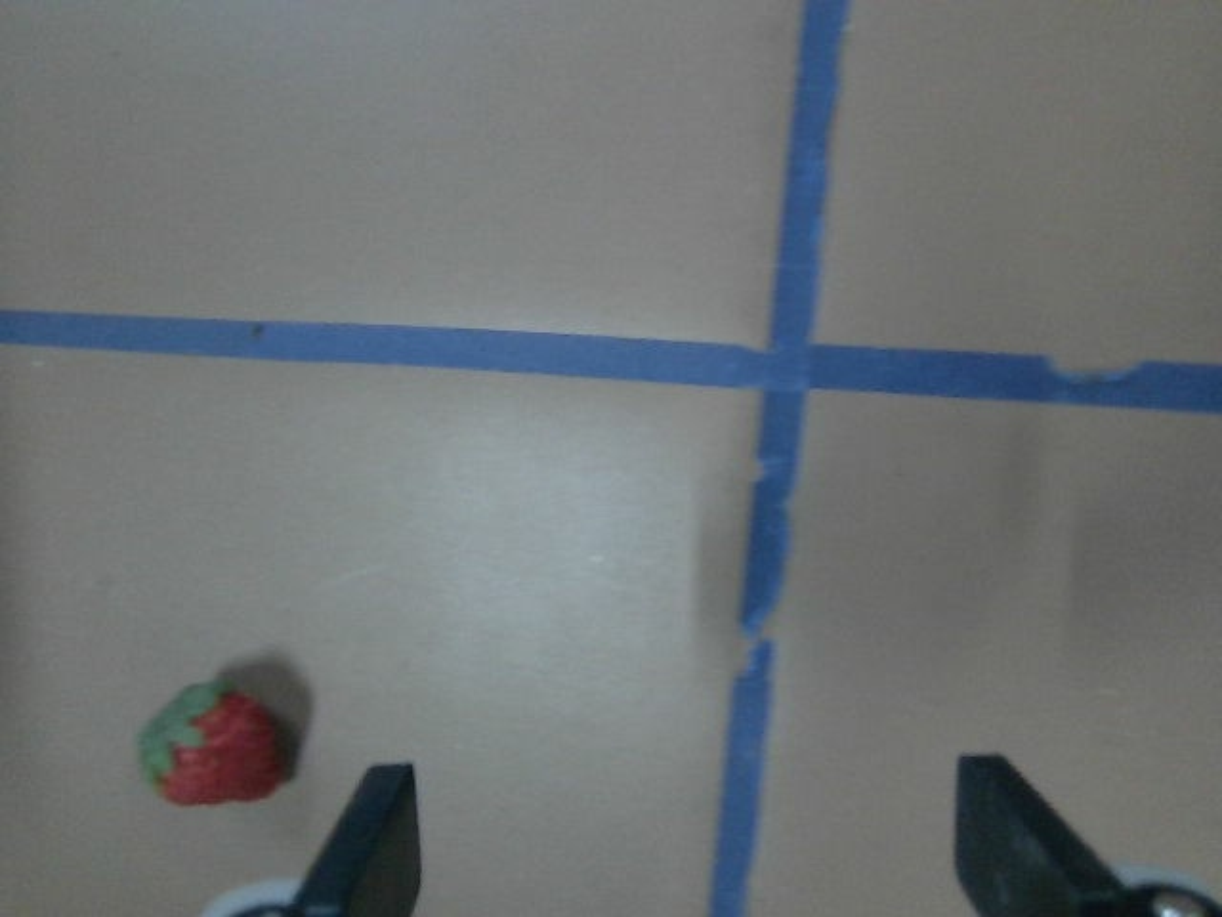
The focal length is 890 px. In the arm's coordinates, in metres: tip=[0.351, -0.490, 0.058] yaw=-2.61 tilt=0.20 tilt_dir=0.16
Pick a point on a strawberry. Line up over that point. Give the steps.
Strawberry: pixel (210, 749)
Going straight down, the gripper lands at: (708, 692)
Gap right in the image ≈ -0.130 m
Gap up in the image ≈ -0.018 m
Image right, in the arm's axes = (cos(yaw), sin(yaw)) = (cos(-2.61), sin(-2.61)) = (-0.862, -0.507)
Image up, in the arm's axes = (-sin(yaw), cos(yaw)) = (0.507, -0.862)
Move = gap right * image right + gap up * image up = -0.130 * (-0.862, -0.507) + (-0.018) * (0.507, -0.862) = (0.103, 0.081) m
Target = tip + move = (0.351, -0.490) + (0.103, 0.081) = (0.454, -0.409) m
Length of the move = sqrt(0.103^2 + 0.081^2) = 0.131 m
Lined up to begin with (within 0.02 m)? 0.131 >= 0.02, so no
